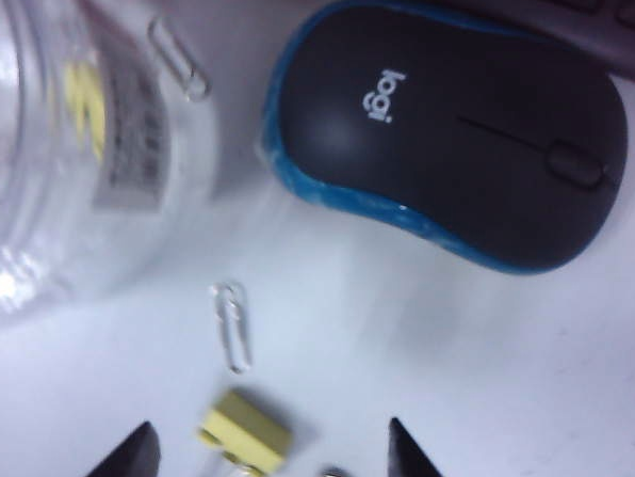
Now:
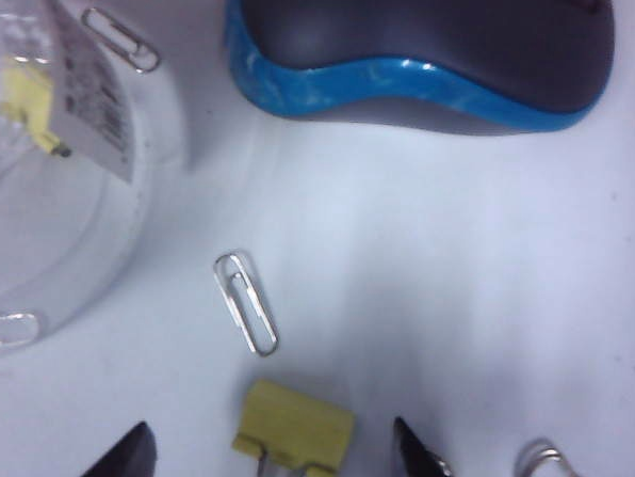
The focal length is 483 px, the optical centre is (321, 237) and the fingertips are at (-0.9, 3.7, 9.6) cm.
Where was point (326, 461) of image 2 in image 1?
[262, 467]
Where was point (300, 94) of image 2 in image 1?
[310, 193]
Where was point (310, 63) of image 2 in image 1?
[321, 178]
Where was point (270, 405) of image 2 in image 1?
[230, 413]
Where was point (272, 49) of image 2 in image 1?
[294, 153]
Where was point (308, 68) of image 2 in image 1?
[319, 181]
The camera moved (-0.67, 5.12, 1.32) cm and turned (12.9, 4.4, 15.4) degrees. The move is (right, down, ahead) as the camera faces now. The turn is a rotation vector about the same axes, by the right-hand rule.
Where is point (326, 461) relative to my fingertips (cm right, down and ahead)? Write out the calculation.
Same point in image 1: (262, 467)
Lens distortion: small
Without the rotation = (262, 467) rotated by (-12.9, -4.4, -15.4) degrees = (302, 636)
Parallax in y = 636 - 461 = 175 px
Pixels from centre = 636 - 237 = 399 px
Depth = (focal length * move down - pixels from centre * move ahead) / parallax = (483 * 5.12 - 399 * 1.32) / 175 = (2472.96 - 526.68) / 175 = 1946.28 / 175 = 11.1 cm
Right of the camera = (x - centre x) * depth / focal length = (326 - 321) * 11.1 / 483 = 0.1 cm
Down from the camera = (y - centre y) * depth / focal length = (461 - 237) * 11.1 / 483 = 5.1 cm
From the fingertips = (right, down, depth) - fingertips = (0.1, 5.1, 11.1) - (-0.9, 3.7, 9.6) = (1.0, 1.4, 1.5) cm
Between the fingers? no
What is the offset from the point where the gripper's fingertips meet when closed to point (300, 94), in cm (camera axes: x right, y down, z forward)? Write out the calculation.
Same point in image 1: (310, 193)
Lens distortion: small
Without the rotation = (310, 193) rotated by (-12.9, -4.4, -15.4) degrees = (276, 311)
Parallax in y = 311 - 94 = 217 px
Pixels from centre = 311 - 237 = 74 px
Depth = (focal length * move down - pixels from centre * move ahead) / parallax = (483 * 5.12 - 74 * 1.32) / 217 = (2472.96 - 97.68) / 217 = 2375.28 / 217 = 10.9 cm
Right of the camera = (x - centre x) * depth / focal length = (300 - 321) * 10.9 / 483 = -0.5 cm
Down from the camera = (y - centre y) * depth / focal length = (94 - 237) * 10.9 / 483 = -3.2 cm
From the fingertips = (right, down, depth) - fingertips = (-0.5, -3.2, 10.9) - (-0.9, 3.7, 9.6) = (0.4, -6.9, 1.3) cm
Between the fingers? no
